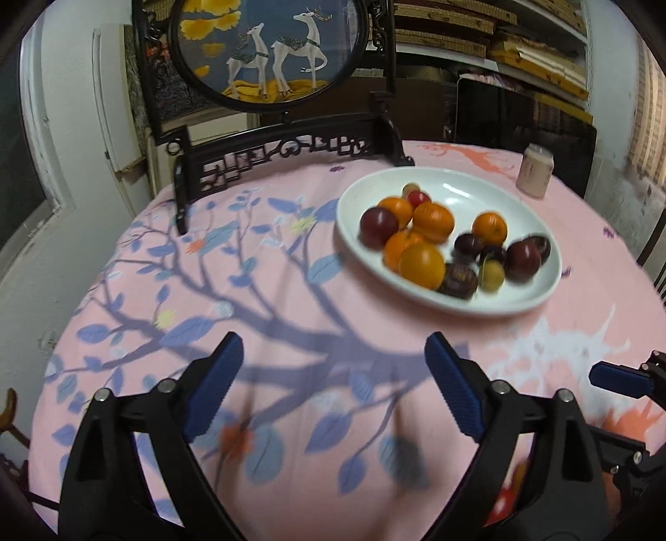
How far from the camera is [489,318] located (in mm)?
187

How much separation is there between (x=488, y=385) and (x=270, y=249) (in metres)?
0.235

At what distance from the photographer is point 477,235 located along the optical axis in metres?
0.231

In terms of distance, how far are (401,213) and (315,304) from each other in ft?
0.411

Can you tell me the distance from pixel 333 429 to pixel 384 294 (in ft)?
0.391

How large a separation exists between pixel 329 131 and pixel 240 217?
0.684 ft

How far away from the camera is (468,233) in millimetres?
223

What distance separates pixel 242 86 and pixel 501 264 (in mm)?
387

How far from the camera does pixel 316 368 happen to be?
16.8 cm

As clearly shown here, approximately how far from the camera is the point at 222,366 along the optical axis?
8.9 centimetres

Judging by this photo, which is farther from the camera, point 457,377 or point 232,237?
point 232,237

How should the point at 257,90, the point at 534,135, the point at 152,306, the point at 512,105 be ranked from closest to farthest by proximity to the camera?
the point at 152,306, the point at 257,90, the point at 512,105, the point at 534,135

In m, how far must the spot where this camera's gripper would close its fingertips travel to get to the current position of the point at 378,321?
0.074

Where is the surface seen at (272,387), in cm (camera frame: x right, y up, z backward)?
(-4.2, -8.5, -15.8)

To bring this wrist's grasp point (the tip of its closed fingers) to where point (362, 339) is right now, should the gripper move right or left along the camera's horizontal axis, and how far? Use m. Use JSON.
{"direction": "right", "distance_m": 0.022}

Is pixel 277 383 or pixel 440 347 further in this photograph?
pixel 277 383

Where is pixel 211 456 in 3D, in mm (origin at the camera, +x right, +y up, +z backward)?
(-79, -126, -118)

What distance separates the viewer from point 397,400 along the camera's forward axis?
14.8 cm

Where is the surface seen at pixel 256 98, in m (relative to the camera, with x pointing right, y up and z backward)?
(-0.111, 0.241, -0.303)

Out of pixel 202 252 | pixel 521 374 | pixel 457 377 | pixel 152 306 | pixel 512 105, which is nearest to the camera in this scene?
pixel 457 377

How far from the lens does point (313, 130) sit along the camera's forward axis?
14.64 inches

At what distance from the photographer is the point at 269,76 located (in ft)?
0.950

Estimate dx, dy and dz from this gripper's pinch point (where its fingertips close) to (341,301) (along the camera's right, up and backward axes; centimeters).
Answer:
(0.7, 0.4, -8.0)

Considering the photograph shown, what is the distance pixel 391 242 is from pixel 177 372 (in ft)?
0.687

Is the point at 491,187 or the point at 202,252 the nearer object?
the point at 202,252

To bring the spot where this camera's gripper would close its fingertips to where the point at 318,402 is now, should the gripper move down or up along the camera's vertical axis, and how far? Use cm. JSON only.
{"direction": "down", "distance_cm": 5.5}

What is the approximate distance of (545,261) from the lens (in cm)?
20.3
